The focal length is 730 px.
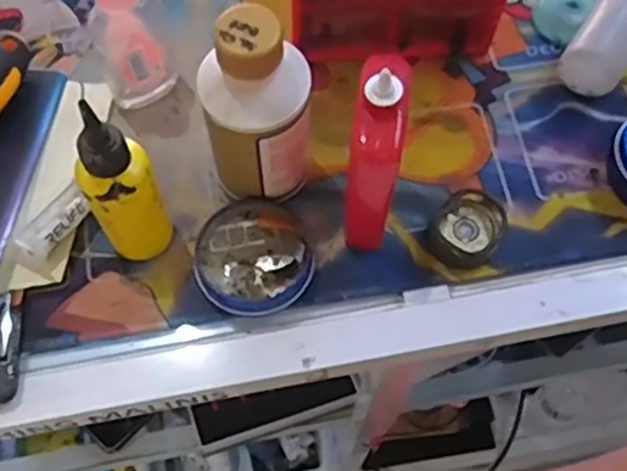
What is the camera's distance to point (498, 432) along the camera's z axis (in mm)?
1107

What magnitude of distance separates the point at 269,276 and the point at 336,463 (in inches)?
28.93

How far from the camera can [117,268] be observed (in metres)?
0.403

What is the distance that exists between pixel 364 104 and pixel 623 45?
0.637ft

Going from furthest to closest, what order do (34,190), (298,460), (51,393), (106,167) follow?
1. (298,460)
2. (34,190)
3. (51,393)
4. (106,167)

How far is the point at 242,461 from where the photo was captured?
1015 millimetres

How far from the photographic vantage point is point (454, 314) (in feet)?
1.322

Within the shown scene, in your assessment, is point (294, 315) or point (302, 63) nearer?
point (302, 63)

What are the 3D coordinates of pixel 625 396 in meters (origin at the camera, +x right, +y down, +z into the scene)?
(0.455, 0.236, 1.073)

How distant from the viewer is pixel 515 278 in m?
0.407

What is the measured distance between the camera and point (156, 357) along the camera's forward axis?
0.388 metres

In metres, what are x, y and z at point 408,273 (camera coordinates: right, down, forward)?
(0.052, 0.021, 0.406)

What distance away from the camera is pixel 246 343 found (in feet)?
1.286

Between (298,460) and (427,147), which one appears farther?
(298,460)

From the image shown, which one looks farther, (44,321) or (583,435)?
(583,435)

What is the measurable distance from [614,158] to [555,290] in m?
0.087

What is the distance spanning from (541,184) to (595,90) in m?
0.067

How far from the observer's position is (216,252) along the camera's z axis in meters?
0.398

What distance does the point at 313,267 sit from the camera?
0.399 m

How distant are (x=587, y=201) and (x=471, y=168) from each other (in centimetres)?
6.8

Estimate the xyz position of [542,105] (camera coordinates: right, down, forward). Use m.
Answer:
(0.138, -0.078, 0.453)

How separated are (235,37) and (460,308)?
7.48 inches

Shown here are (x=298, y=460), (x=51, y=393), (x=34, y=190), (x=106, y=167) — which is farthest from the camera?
(x=298, y=460)
